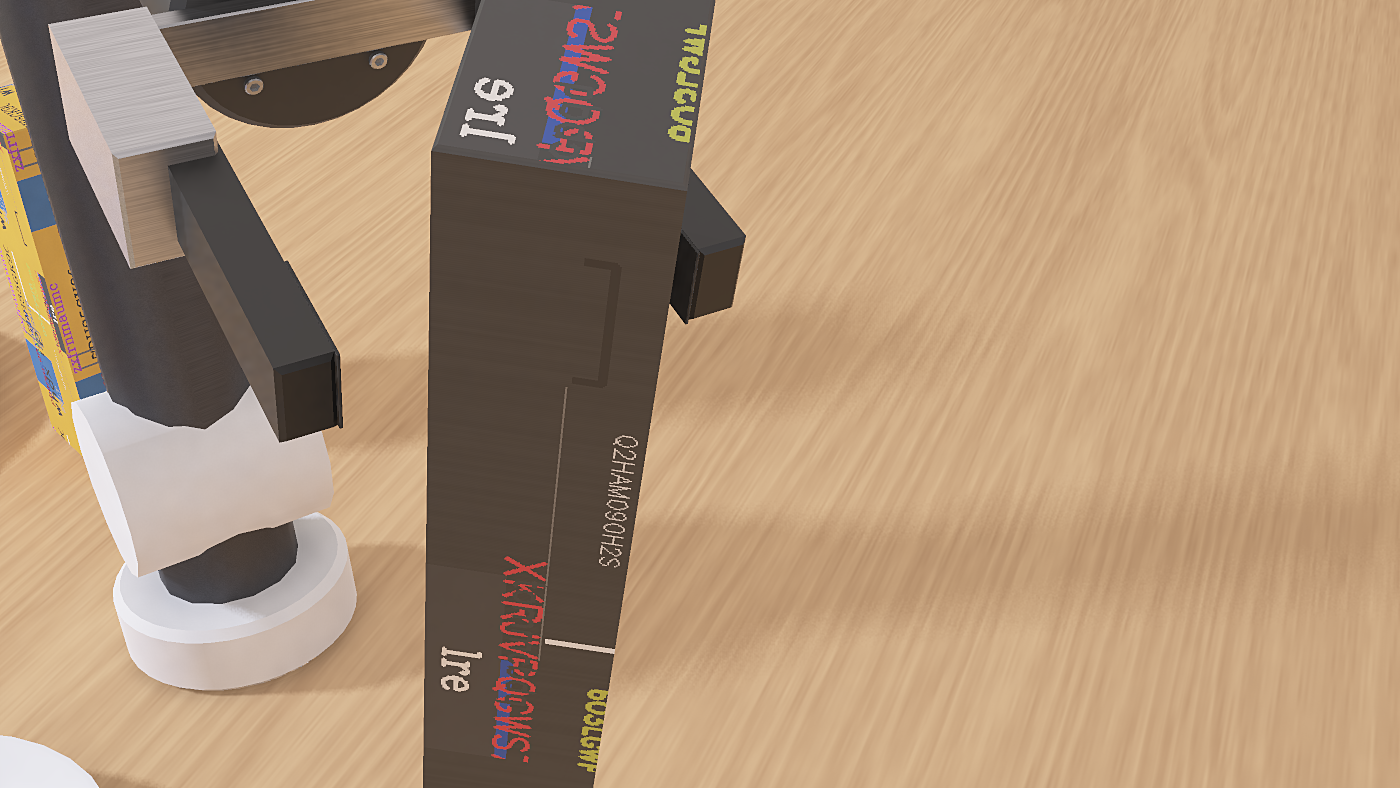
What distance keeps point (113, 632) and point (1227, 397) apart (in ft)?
1.962

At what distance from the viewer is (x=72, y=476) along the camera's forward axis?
2.967 feet

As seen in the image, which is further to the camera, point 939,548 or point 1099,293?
point 1099,293

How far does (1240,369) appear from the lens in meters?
0.937

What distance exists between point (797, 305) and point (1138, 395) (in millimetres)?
222

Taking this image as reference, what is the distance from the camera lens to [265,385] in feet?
1.084

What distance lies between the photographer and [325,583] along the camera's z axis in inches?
29.69

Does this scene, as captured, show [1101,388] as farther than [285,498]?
Yes

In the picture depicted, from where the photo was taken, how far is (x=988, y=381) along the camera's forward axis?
3.084 feet

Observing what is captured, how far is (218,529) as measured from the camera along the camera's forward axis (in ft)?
2.345

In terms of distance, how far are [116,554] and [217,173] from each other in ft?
1.760

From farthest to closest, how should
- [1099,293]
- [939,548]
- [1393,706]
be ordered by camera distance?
[1099,293]
[939,548]
[1393,706]

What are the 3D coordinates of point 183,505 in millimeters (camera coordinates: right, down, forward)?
(-220, 47, 698)

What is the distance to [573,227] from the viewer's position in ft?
0.818

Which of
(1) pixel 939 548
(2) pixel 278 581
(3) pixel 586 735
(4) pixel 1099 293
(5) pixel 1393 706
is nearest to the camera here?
(3) pixel 586 735

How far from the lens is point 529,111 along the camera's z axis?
249 mm

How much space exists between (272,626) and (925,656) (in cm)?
29.3

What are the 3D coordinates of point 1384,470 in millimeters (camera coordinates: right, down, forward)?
(352, 39, 845)

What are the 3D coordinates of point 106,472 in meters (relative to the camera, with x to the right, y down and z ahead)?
(-0.250, 0.033, 0.692)

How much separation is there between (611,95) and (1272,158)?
40.48 inches

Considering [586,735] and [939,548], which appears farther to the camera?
[939,548]

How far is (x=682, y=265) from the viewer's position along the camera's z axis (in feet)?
1.203

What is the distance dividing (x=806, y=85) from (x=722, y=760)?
2.570ft
